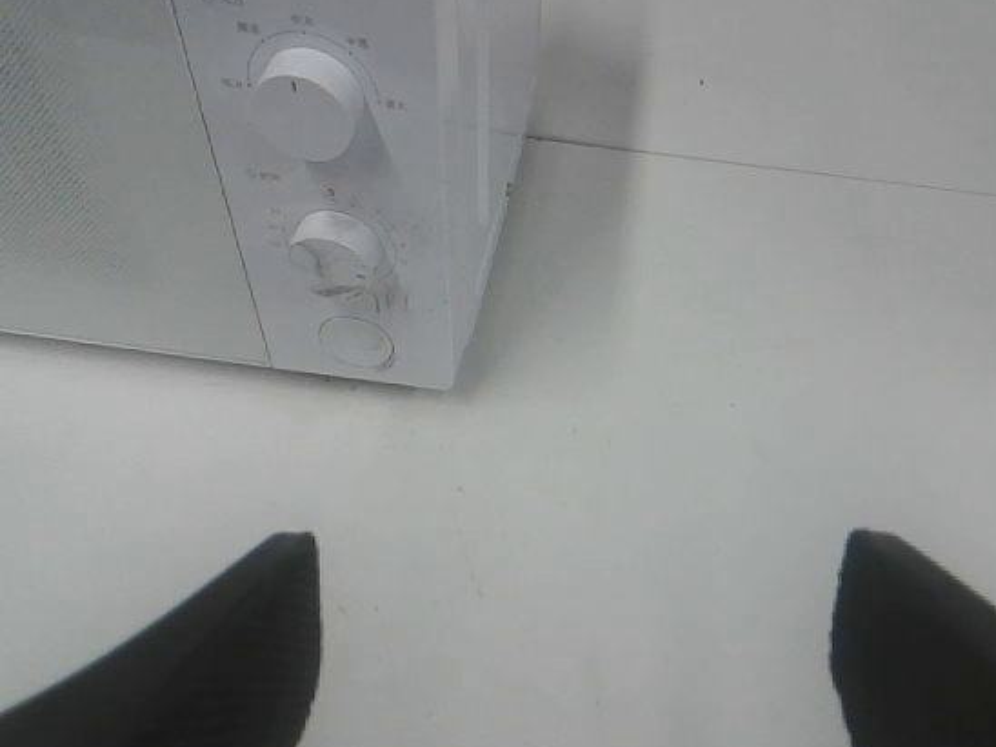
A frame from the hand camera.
If someone viewed this photo upside down, would the knob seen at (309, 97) look lower than the round button seen at (357, 342) to them? Yes
To set a sponge in the same half of the image as the knob, should the robot put it in the left or right half? Left
Sharing only one half of the picture, left or right, which half would mostly leave out the knob? Right
With y pointing up, when moving the mouse from the round button seen at (357, 342) to the knob, is the vertical offset positive or negative? Positive
